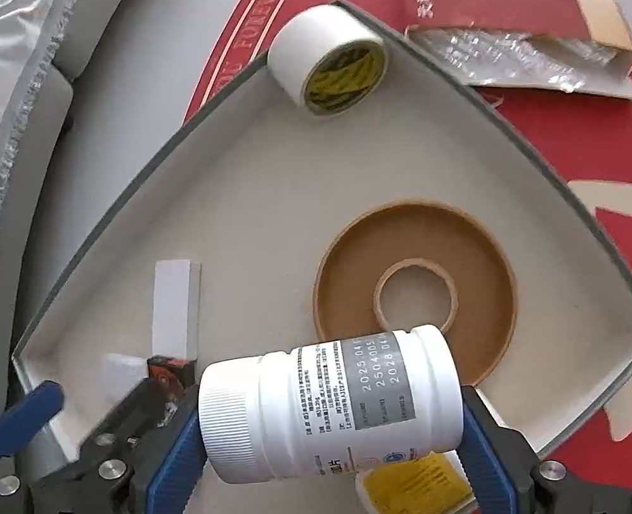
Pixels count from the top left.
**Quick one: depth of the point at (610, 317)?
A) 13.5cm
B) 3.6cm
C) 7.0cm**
A)

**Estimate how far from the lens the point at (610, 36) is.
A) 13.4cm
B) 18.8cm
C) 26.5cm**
A)

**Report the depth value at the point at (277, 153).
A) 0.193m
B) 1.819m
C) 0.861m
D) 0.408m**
A)

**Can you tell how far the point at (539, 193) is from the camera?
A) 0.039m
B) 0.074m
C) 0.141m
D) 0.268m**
C)

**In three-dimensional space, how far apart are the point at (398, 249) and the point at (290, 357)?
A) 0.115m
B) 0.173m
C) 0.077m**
C)

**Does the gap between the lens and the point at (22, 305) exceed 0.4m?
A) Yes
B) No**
A)

